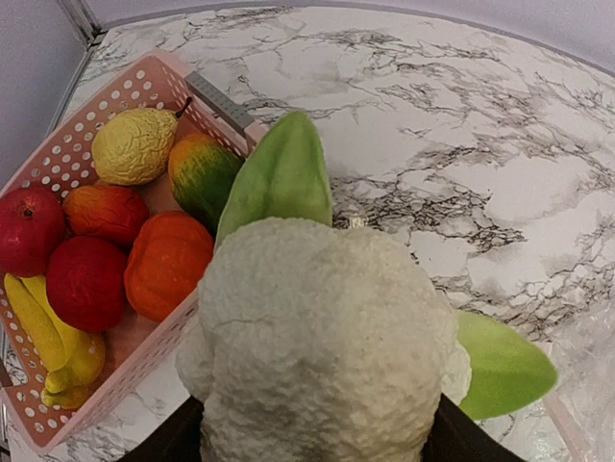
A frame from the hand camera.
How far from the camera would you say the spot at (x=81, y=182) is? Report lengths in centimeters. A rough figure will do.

Approximately 27 cm.

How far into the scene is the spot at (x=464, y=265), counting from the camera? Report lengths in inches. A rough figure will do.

Approximately 11 in.

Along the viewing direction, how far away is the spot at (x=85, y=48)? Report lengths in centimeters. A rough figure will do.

Approximately 39 cm.

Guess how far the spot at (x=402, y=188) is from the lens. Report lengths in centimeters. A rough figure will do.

Approximately 29 cm.

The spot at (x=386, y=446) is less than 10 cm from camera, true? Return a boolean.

True

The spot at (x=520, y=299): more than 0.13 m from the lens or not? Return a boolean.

True

